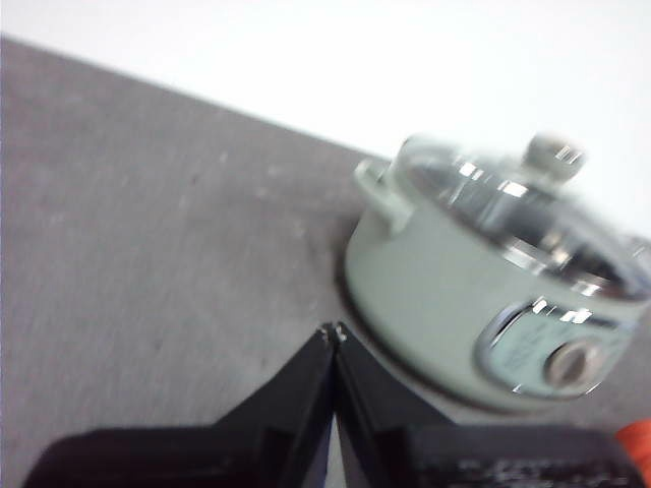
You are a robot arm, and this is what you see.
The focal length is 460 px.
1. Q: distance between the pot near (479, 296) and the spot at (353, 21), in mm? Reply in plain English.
Measured point to point, the pot near (479, 296) and the spot at (353, 21) are 538 millimetres apart.
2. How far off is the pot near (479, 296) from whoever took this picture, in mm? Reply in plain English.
The distance between the lens and the pot near (479, 296) is 328 millimetres.
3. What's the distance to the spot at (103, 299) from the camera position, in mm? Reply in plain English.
The spot at (103, 299) sits 331 millimetres from the camera.
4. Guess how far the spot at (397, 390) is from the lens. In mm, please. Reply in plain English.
The distance between the lens and the spot at (397, 390) is 91 millimetres.
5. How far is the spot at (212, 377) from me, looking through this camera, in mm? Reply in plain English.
Relative to the camera, the spot at (212, 377) sits at a depth of 309 millimetres.
